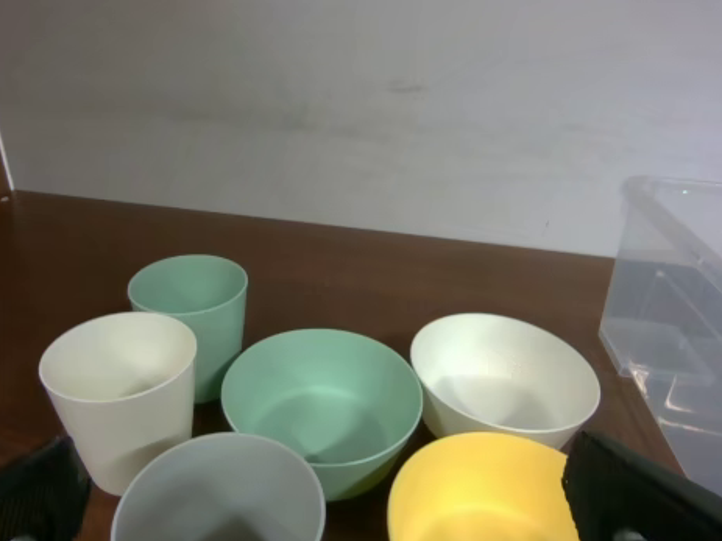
For this image, determine the depth of the grey cup at <223, 501>. In centimeters, please.

22.7 cm

The grey cup at <223, 501>, left or right of the fingertips, and how much, in centimeters?

left 4.8 cm

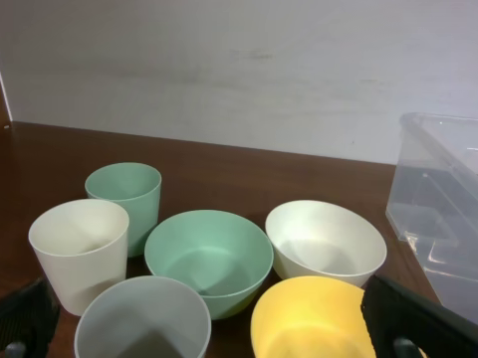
For this image, determine the depth of the green cup at <124, 183>. In centimeters, please.

37.1 cm

The green cup at <124, 183>, left or right of the fingertips, and how much, in centimeters?

left 10.1 cm

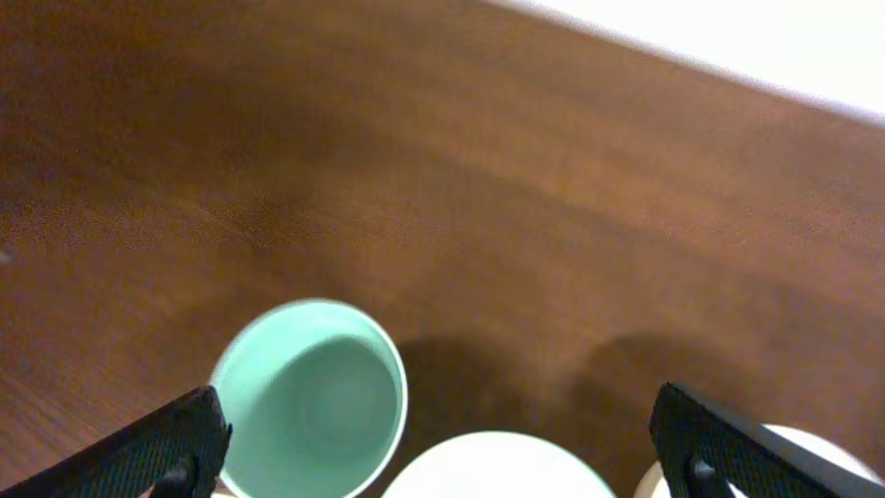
For this image, determine the depth of the green cup. In centimeters, please.

25.2 cm

The green cup, left or right of the fingertips, and how much, in centimeters?

left 7.6 cm

